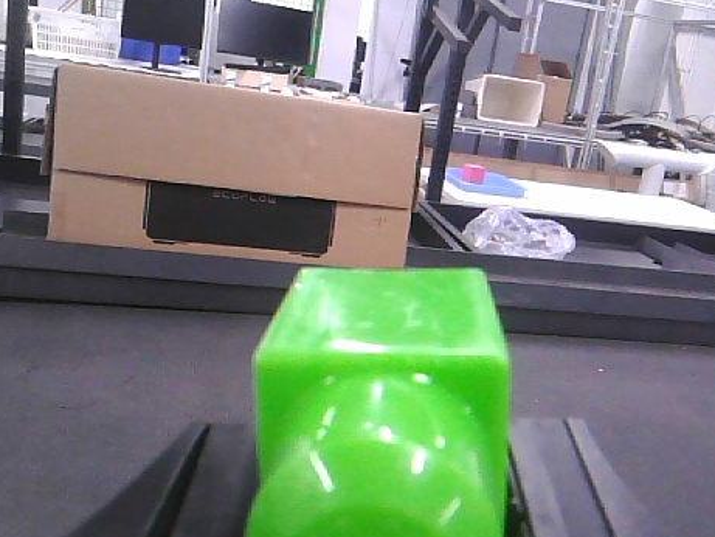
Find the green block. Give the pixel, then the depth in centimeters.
(379, 365), 9cm
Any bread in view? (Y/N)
N.
